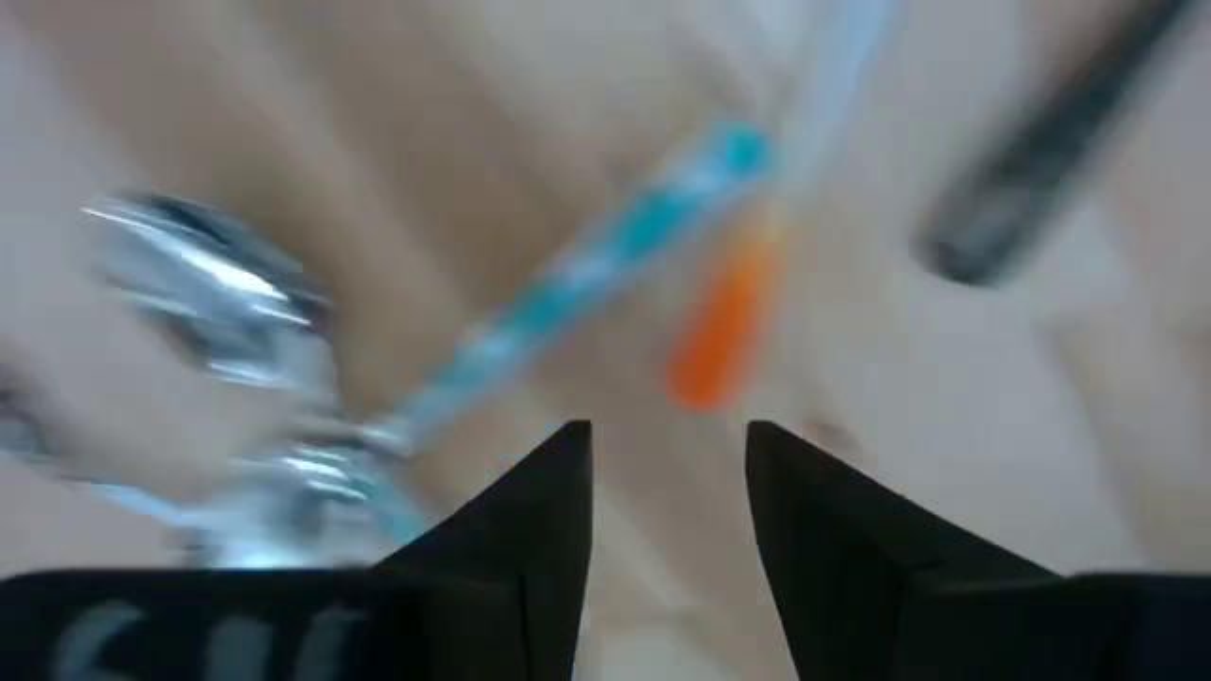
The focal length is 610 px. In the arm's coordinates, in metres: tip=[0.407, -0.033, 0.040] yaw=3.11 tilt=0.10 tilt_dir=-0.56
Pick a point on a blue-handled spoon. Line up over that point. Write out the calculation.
Blue-handled spoon: pixel (625, 265)
Going straight down, the gripper lands at: (671, 370)
Gap right in the picture: about -0.011 m
Gap up in the picture: about 0.026 m
Picture right, in the arm's axes = (cos(yaw), sin(yaw)) = (cos(3.11), sin(3.11)) = (-1.000, 0.032)
Picture up, in the arm's axes = (-sin(yaw), cos(yaw)) = (-0.032, -1.000)
Move = gap right * picture right + gap up * picture up = -0.011 * (-1.000, 0.032) + 0.026 * (-0.032, -1.000) = (0.010, -0.026) m
Goal = tip + move = (0.407, -0.033) + (0.010, -0.026) = (0.417, -0.059) m
Distance to move = sqrt(0.010^2 + (-0.026)^2) = 0.028 m
Lined up already (within 0.02 m)? 0.028 >= 0.02, so no
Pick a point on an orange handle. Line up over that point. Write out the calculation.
Orange handle: pixel (718, 341)
Going straight down, the gripper lands at: (671, 370)
Gap right in the picture: about 0.011 m
Gap up in the picture: about 0.008 m
Picture right, in the arm's axes = (cos(yaw), sin(yaw)) = (cos(3.11), sin(3.11)) = (-1.000, 0.032)
Picture up, in the arm's axes = (-sin(yaw), cos(yaw)) = (-0.032, -1.000)
Move = gap right * picture right + gap up * picture up = 0.011 * (-1.000, 0.032) + 0.008 * (-0.032, -1.000) = (-0.011, -0.008) m
Goal = tip + move = (0.407, -0.033) + (-0.011, -0.008) = (0.396, -0.041) m
Distance to move = sqrt((-0.011)^2 + (-0.008)^2) = 0.014 m
Lined up already (within 0.02 m)? 0.014 < 0.02, so yes
